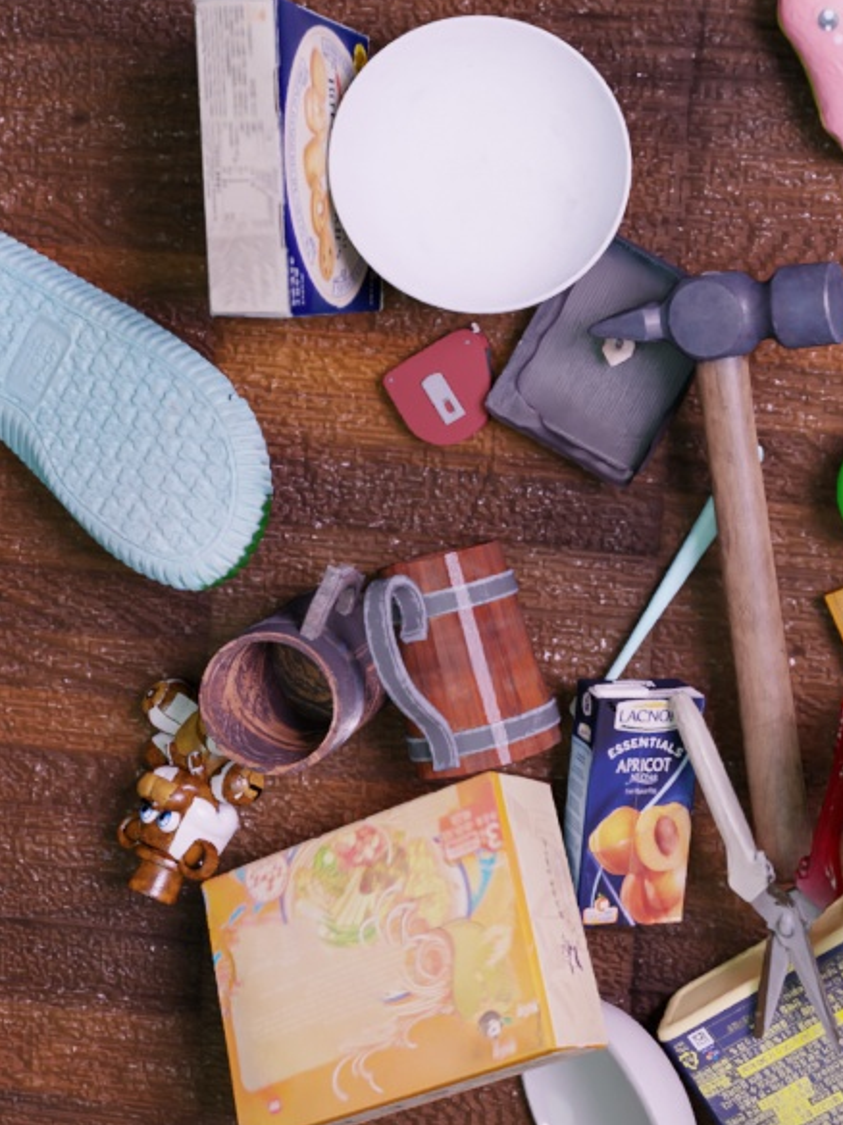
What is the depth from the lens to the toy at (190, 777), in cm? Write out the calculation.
Edges: (189, 685), (150, 897)
Physical size parallel to the image plane ~ 11.9 cm
Apparent size = sqrt((189 - 150)**2 + (897 - 685)**2) = 216 px
Focal length ~ 1770 px
Distance from the camera = focal length * physical size / apparent size = 1770 * 11.9 / 216 = 97.5 cm
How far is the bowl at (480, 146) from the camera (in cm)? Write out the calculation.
Edges: (328, 165), (632, 165)
Physical size parallel to the image plane ~ 15.2 cm
Apparent size = 632 - 328 = 304 px
Distance from the camera = focal length * physical size / apparent size = 1770 * 15.2 / 304 = 88.5 cm
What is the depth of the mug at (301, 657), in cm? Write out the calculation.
Edges: (198, 704), (364, 580)
Physical size parallel to the image plane ~ 10.9 cm
Apparent size = sqrt((364 - 198)**2 + (704 - 580)**2) = 207 px
Distance from the camera = focal length * physical size / apparent size = 1770 * 10.9 / 207 = 93.2 cm
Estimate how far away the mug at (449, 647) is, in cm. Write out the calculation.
Edges: (424, 556), (492, 769)
Physical size parallel to the image plane ~ 11.6 cm
Apparent size = sqrt((492 - 424)**2 + (769 - 556)**2) = 224 px
Distance from the camera = focal length * physical size / apparent size = 1770 * 11.6 / 224 = 91.7 cm
